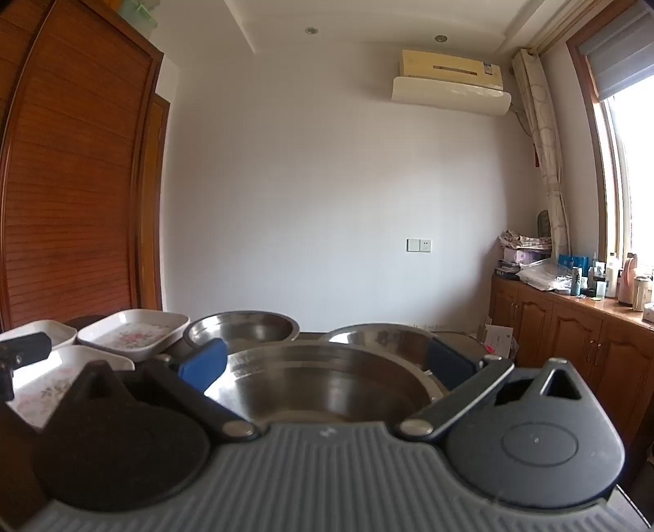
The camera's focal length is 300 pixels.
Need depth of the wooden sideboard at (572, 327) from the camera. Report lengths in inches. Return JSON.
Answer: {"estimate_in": 38}
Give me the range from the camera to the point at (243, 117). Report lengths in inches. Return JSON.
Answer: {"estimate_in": 74}
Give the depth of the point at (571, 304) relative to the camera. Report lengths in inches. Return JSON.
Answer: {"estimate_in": 39}
